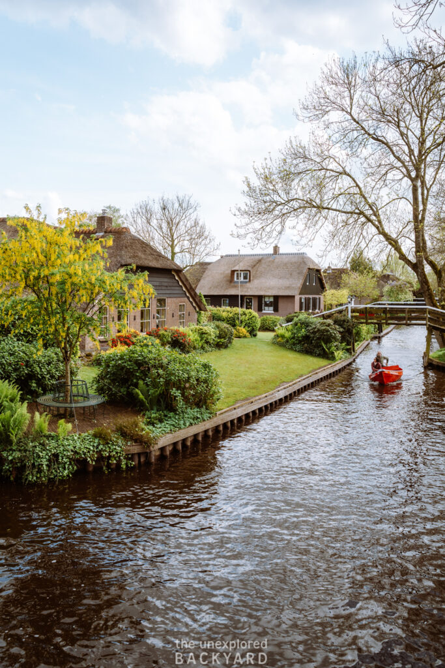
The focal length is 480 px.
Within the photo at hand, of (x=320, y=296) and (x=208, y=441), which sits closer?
(x=208, y=441)

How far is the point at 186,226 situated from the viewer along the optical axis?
159 ft

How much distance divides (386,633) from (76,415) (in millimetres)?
8999

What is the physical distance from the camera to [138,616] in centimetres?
635

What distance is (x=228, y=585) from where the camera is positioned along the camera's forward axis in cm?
702

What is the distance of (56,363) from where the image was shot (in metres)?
14.2

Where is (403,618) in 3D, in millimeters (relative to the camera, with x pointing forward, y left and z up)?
(6371, -2400, -3768)

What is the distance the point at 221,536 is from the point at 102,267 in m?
6.83

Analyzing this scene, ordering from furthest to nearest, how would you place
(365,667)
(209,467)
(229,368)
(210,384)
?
(229,368) → (210,384) → (209,467) → (365,667)

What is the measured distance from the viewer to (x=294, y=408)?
1792 cm

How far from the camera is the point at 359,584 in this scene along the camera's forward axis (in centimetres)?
709

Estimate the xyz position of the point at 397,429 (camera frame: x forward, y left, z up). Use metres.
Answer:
(15.16, -5.52, -3.01)

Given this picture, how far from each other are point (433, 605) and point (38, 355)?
446 inches

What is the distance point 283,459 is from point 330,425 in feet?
12.4

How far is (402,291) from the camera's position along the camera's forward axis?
2293 inches

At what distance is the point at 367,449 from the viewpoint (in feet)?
43.1

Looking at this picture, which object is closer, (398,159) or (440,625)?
(440,625)

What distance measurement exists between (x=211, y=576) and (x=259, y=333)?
3289 centimetres

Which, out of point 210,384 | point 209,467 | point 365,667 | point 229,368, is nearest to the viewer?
point 365,667

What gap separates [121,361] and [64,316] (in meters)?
2.62

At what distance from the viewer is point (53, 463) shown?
10.2 metres

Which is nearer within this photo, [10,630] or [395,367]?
[10,630]

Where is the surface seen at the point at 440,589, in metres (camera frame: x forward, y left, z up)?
(7.00, -3.17, -3.71)
